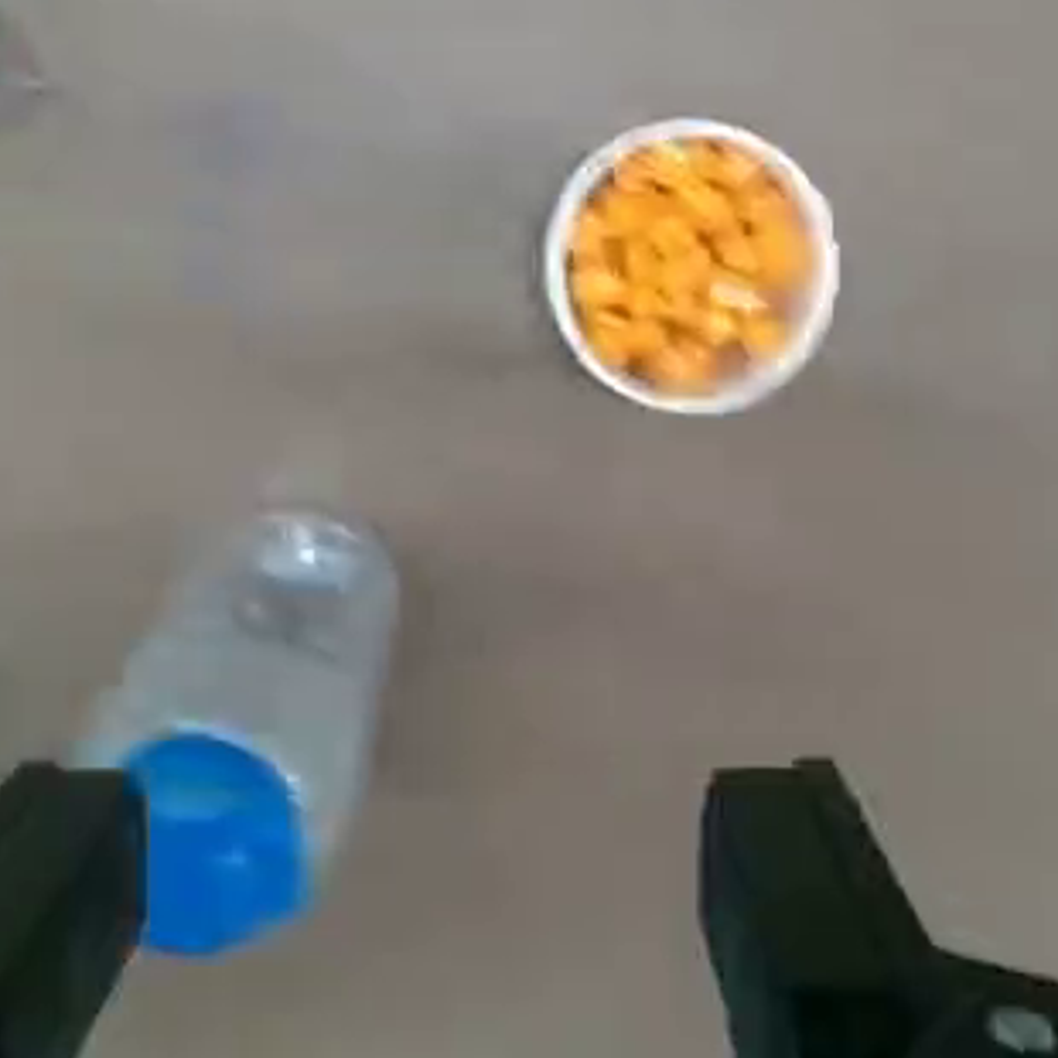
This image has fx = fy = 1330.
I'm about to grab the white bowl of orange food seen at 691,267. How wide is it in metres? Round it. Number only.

0.12

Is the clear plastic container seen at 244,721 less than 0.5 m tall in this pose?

Yes.

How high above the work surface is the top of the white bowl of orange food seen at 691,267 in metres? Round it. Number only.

0.06

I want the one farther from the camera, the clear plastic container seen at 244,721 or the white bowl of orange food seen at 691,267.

white bowl of orange food

